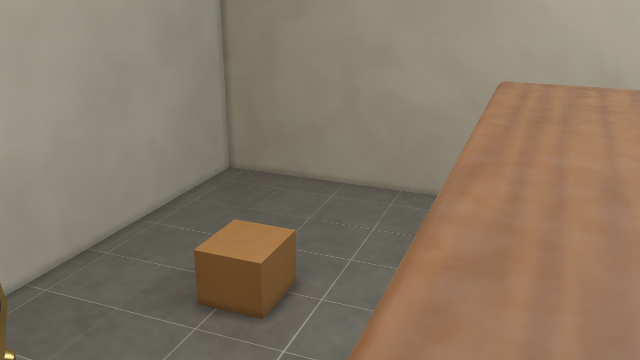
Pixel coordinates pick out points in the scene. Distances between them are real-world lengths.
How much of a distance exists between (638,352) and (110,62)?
2.203m

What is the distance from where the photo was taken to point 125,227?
2.413 meters

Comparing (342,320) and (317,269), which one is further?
(317,269)

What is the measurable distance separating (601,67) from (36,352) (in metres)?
2.322

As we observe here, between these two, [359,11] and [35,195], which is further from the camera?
[359,11]

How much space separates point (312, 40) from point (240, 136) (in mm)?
686

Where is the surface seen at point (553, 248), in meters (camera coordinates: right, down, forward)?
(0.197, 0.058, 0.473)

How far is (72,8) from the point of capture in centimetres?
200.1

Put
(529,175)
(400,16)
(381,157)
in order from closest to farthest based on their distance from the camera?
(529,175) → (400,16) → (381,157)

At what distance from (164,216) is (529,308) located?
90.57 inches

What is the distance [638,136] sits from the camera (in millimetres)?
811

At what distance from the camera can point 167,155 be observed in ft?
8.639

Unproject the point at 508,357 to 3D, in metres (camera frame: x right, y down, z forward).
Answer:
(0.113, 0.107, 0.337)

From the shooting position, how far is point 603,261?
45.2 centimetres

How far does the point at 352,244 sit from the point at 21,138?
1.260 meters

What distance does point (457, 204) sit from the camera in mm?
565

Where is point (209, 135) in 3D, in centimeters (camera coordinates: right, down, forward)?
(-58.2, -23.4, 295.1)

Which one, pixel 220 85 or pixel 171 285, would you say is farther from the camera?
pixel 220 85

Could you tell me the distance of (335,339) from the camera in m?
1.671

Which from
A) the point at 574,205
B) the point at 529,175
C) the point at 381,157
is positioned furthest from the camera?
the point at 381,157

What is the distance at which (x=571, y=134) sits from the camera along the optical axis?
2.690ft

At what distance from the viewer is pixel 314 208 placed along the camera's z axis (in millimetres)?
2619

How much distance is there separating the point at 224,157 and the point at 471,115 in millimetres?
1354
